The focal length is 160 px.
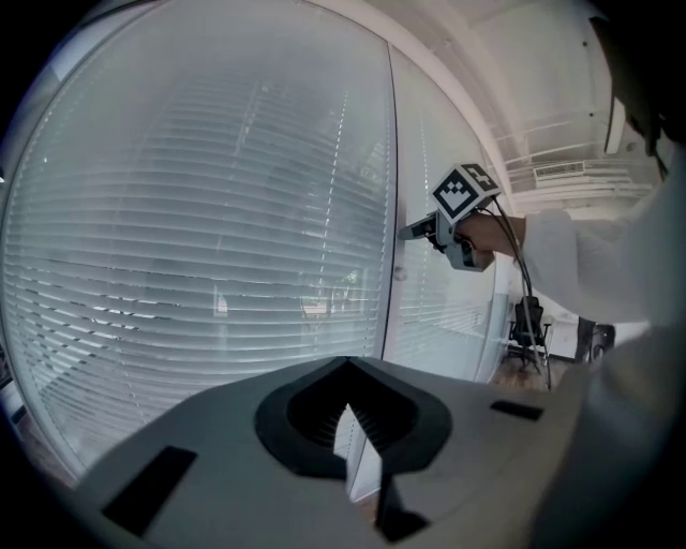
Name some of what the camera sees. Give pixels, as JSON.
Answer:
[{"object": "office chair", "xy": [526, 321]}]

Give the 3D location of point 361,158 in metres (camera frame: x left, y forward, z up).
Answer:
(-0.041, 0.338, 0.285)

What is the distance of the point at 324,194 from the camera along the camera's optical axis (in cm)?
29.8

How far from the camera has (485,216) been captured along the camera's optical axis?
0.601ft

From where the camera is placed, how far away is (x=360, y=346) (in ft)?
1.16

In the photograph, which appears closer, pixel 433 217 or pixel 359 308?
pixel 433 217

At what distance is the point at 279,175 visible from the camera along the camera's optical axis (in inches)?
9.97

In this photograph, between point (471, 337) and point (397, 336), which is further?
point (471, 337)

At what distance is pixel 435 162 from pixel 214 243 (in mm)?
754

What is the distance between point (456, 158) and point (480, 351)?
1314 mm

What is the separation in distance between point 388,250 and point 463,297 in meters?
0.55

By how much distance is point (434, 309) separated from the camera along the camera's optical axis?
1.683 ft

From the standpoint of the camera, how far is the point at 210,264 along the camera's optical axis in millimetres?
210

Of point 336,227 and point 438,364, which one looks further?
point 438,364

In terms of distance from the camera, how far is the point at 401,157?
368 mm

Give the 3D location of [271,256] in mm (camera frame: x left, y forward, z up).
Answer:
(124, 258, 32)

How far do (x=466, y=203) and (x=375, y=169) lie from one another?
263mm

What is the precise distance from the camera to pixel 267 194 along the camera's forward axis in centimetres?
24.7
